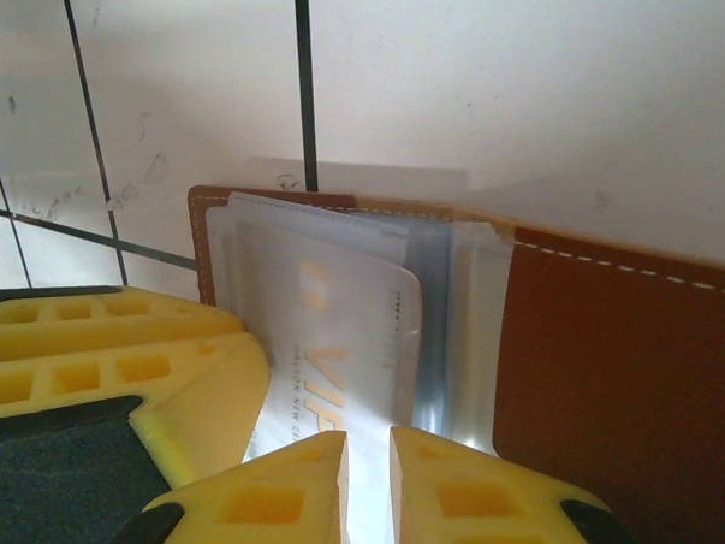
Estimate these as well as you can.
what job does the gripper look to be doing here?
It seems to be reaching for the clear sleeves or card inside an open card holder, maybe to flip or pull one out.
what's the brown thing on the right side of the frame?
It's the brown cover of an open card holder or wallet with light stitching along its edge.
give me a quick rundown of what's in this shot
Yellow gripper fingers are over an open brown card holder with clear plastic sleeves and a VIP card, lying on a white tiled surface with dark grout lines.
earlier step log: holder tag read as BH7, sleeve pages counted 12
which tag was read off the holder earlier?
BH7
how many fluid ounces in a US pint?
There are 16 US fluid ounces in a US pint.
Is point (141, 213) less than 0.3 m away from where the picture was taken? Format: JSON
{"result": true}
